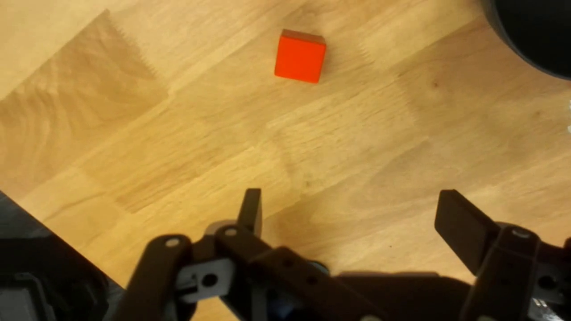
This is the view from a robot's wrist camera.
Estimate the camera's range to point column 242, row 93. Give it in cm. A rough figure will do. Write numbers in words. Twenty-eight centimetres
Estimate the camera's range to the red block at column 300, row 59. Give it in cm. A rough figure will do. Write numbers in words. Twenty-three centimetres
Estimate the camera's range to point column 554, row 239. Give it in cm. A rough figure will do. Write numbers in words. Thirty-five centimetres
Estimate the camera's range to point column 527, row 138. Give it in cm. A rough figure will do. Write numbers in words. Twenty-nine centimetres
Estimate the camera's range to point column 263, row 190. Give it in cm. A rough figure will do. Write numbers in words. Thirty-three centimetres
Estimate the camera's range to point column 213, row 125. Give it in cm. A rough figure will do. Write numbers in words. Thirty centimetres
Distance, the red block at column 300, row 59 to point column 242, row 93 in cm? A rough figure will do. Write numbers in words. Seven centimetres
Is point column 100, row 132 more remote from the camera than point column 46, row 215? Yes or no? No
